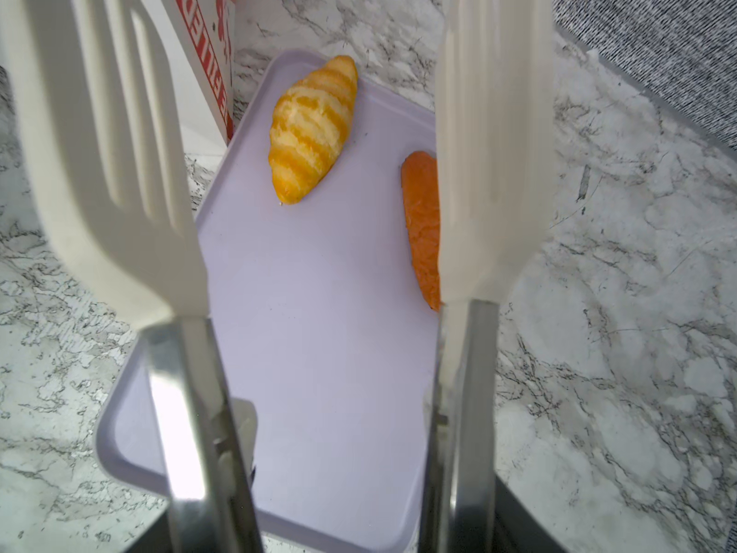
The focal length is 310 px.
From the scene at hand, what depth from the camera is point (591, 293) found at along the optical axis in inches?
13.80

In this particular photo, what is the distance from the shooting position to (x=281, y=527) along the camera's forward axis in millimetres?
252

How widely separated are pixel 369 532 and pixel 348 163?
309 mm

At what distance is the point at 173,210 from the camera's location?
0.199ft

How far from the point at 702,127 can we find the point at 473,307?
0.560m

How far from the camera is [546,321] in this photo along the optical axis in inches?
13.17

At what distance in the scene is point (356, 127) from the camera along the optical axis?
30.5 centimetres

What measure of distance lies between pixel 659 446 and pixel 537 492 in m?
0.148

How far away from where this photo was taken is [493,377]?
0.067 meters

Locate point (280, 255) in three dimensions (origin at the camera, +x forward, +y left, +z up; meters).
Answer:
(0.277, 0.081, 0.018)

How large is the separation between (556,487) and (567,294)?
177mm

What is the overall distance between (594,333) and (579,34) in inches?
13.28

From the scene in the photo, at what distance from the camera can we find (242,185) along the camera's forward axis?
0.275m

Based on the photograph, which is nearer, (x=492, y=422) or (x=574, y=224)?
(x=492, y=422)

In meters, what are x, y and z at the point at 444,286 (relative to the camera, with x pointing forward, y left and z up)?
(0.073, -0.017, -0.002)

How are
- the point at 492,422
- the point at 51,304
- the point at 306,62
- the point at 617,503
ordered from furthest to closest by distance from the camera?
the point at 617,503, the point at 306,62, the point at 51,304, the point at 492,422

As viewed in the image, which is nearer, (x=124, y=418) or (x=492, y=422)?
(x=492, y=422)

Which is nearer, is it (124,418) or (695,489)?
(124,418)

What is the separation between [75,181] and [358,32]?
0.360 metres

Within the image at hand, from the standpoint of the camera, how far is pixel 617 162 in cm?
37.8

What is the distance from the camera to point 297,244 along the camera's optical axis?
281 mm

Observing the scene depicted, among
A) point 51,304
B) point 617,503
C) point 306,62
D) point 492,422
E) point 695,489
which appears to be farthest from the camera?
point 695,489

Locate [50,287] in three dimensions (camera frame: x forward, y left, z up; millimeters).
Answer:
(235, 260, -9)
